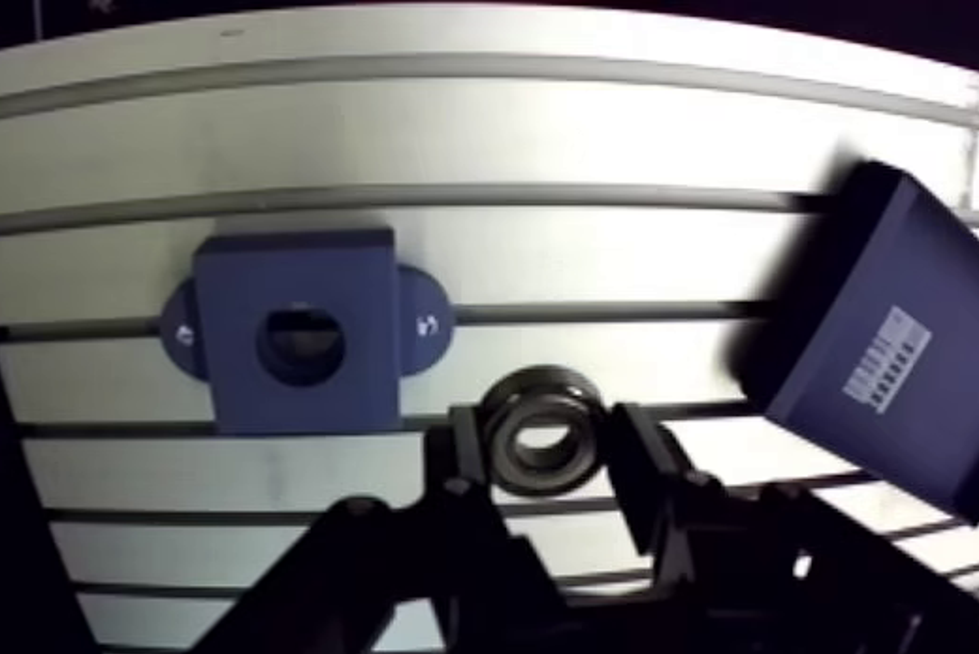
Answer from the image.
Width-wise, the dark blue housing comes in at 8cm.
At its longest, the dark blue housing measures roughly 12cm.
